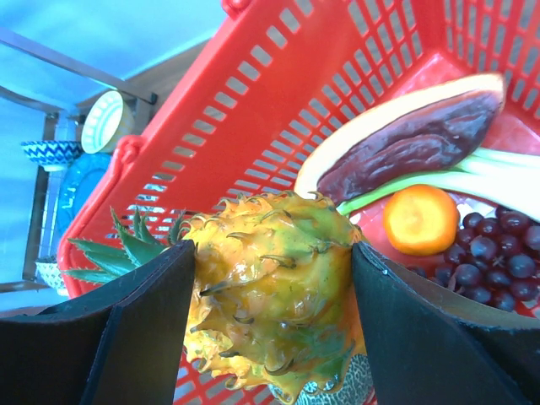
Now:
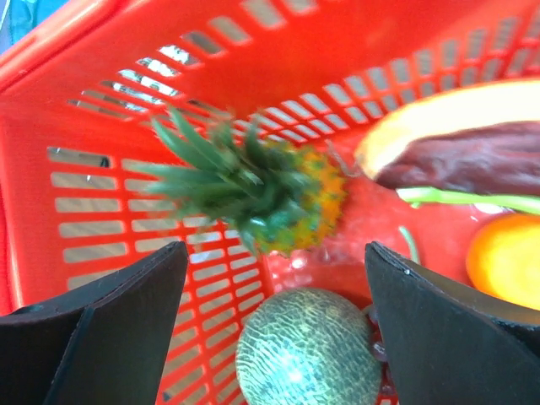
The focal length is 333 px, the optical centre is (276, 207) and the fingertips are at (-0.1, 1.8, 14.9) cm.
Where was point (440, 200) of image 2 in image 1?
[354, 207]
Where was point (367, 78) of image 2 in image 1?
[275, 149]
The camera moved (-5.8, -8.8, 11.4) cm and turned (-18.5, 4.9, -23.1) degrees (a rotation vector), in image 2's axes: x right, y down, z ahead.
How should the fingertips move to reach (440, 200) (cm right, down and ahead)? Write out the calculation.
In image 1: (354, 207)
Lens distortion: small
Corrected for the turn = (354, 207) rotated by (18.5, -4.9, 23.1) degrees = (343, 126)
Disparity in x = 343 - 440 = -97 px
Pixels from centre = 343 - 276 = 67 px
Depth = (focal length * move right - pixels from centre * move ahead) / disparity = (333 * (-5.8) - 67 * 11.4) / (-97) = (-1931.4 - 763.8) / (-97) = -2695.2 / (-97) = 27.8 cm
Right of the camera ~ 13.8 cm
Down from the camera ~ -0.6 cm
From the fingertips = (right, down, depth) - fingertips = (13.8, -0.6, 27.8) - (-0.1, 1.8, 14.9) = (13.9, -2.4, 12.9) cm
If I closed now, would that point be between the fingertips? no
